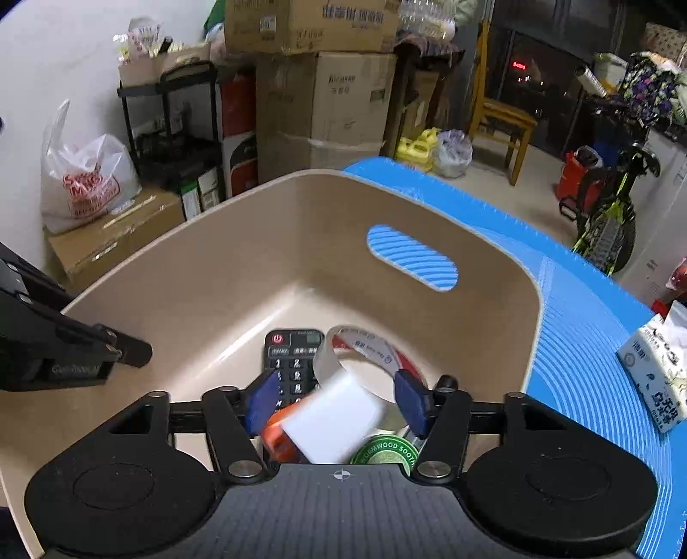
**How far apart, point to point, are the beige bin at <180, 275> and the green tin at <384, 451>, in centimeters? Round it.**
approx 17 centimeters

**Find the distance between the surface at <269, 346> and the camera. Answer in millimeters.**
Depth: 253 millimeters.

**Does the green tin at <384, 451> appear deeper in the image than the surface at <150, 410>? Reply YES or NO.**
YES

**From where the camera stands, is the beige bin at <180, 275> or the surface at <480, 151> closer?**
The closer one is the beige bin at <180, 275>.

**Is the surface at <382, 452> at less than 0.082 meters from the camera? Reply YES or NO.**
NO

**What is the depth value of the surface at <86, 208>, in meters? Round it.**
Approximately 0.70 meters.

